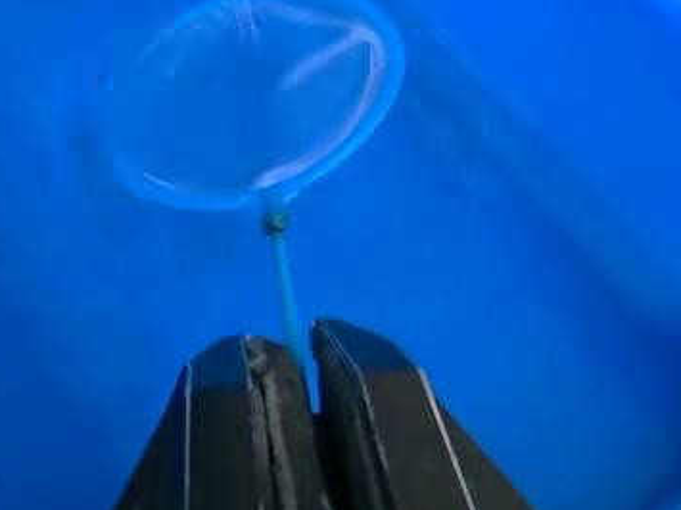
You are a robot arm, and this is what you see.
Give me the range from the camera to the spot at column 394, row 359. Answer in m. 0.078 m
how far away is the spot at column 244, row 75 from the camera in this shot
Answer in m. 0.182 m
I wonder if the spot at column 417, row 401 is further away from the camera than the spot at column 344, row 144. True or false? false
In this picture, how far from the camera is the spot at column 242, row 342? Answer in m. 0.082 m
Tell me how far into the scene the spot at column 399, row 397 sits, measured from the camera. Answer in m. 0.072 m
